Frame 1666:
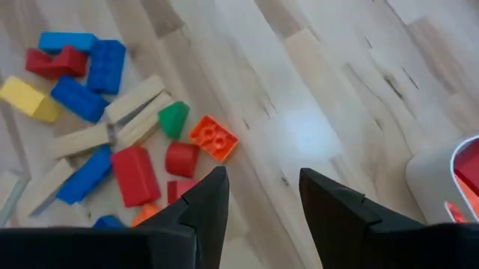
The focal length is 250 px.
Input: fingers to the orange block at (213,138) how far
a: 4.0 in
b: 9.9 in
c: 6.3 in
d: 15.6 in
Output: c
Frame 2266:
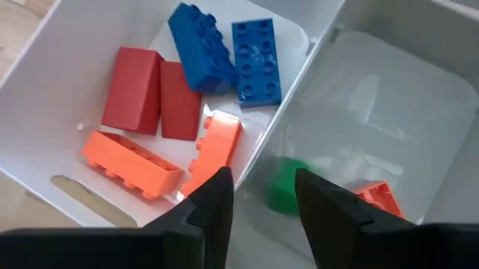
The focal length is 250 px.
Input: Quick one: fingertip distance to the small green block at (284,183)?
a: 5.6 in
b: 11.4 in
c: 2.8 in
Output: c
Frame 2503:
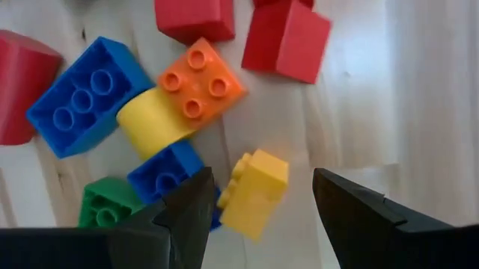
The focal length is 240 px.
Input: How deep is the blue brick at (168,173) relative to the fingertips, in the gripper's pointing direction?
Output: 0.4 in
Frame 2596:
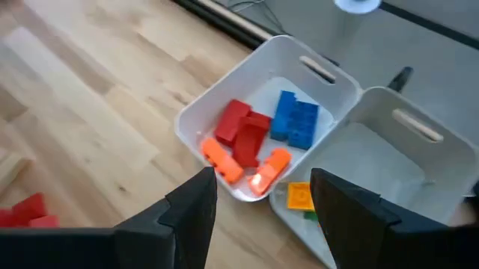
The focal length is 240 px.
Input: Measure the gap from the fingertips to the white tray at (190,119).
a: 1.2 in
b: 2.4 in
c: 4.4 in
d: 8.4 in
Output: d
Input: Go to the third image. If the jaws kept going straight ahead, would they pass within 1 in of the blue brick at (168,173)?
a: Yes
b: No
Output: b
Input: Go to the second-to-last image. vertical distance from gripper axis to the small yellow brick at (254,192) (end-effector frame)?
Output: down by 0.2 in
